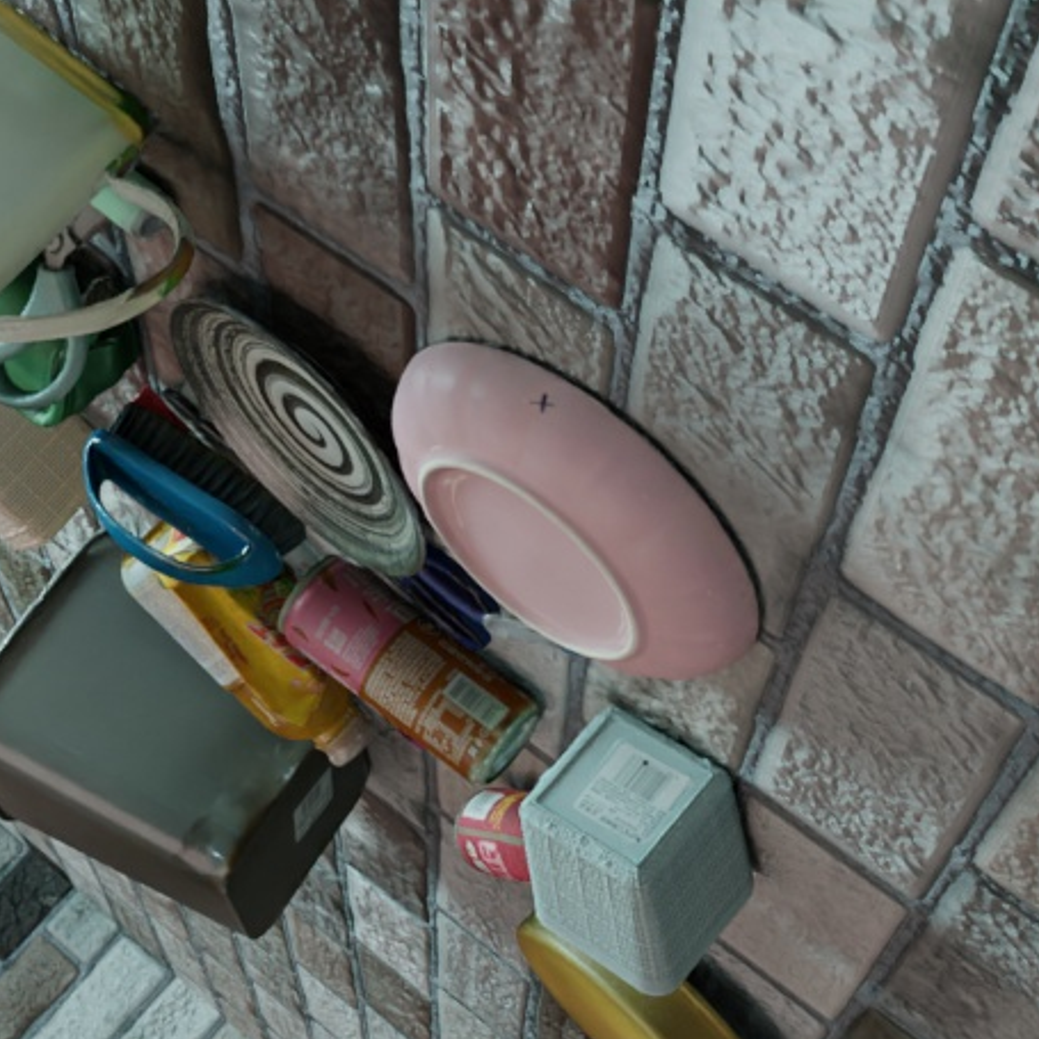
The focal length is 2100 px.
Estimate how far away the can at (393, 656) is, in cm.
115.5
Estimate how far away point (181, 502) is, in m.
1.128
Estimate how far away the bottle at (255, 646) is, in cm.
131.2
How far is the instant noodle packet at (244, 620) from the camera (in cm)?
122.6
